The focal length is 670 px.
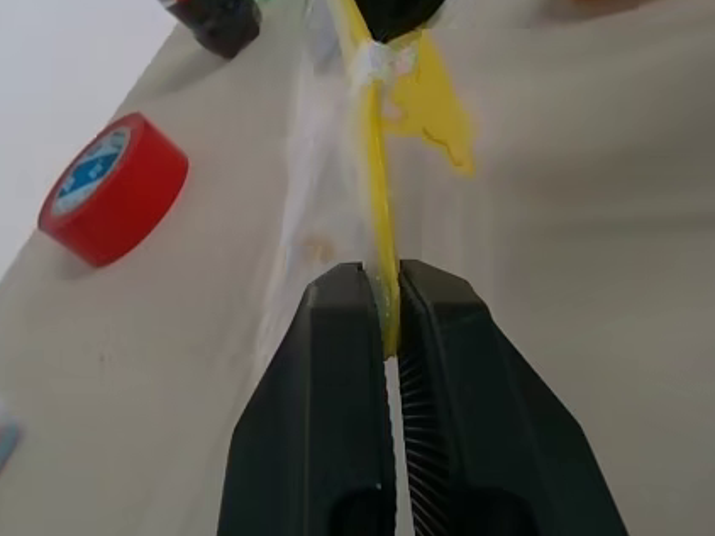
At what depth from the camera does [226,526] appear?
61 millimetres

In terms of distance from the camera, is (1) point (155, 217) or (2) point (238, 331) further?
(1) point (155, 217)

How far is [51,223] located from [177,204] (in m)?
0.09

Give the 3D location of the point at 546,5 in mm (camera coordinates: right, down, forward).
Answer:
(90, -125, 315)

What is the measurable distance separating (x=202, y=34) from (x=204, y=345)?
1.009 ft

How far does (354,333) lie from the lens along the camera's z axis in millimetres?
75

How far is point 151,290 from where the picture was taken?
1.295ft

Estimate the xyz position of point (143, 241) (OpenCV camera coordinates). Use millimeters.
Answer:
(-145, -18, 444)

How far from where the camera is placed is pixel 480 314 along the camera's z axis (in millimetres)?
78

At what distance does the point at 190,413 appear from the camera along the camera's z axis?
11.79 inches

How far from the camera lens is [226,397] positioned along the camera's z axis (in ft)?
0.95

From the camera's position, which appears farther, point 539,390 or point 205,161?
point 205,161

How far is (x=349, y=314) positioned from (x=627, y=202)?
0.558 ft

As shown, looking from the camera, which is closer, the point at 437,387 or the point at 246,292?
the point at 437,387

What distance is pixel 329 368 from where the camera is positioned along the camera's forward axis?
0.07 m

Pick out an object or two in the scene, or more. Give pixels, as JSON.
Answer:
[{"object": "clear plastic bag", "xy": [356, 136]}]

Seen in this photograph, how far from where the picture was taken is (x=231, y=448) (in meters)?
0.07

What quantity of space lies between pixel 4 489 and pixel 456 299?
0.37 meters
